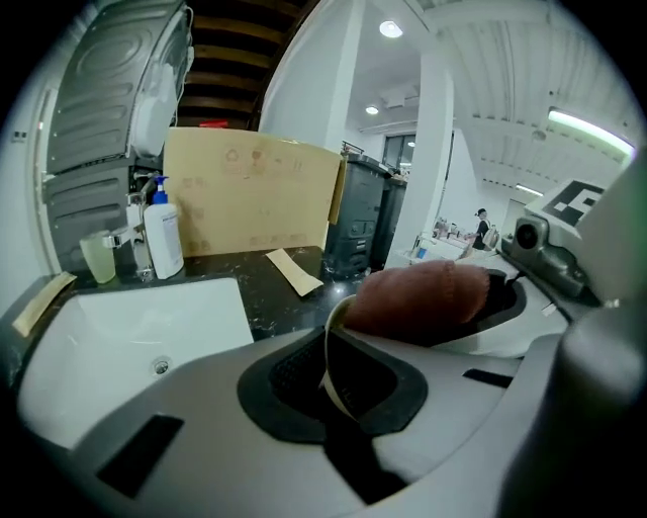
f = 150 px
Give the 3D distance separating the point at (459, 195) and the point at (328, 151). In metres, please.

5.916 m.

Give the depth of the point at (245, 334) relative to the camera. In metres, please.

0.190 m.

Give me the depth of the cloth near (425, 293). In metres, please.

0.071 m.

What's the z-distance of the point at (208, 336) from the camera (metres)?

0.170 m.

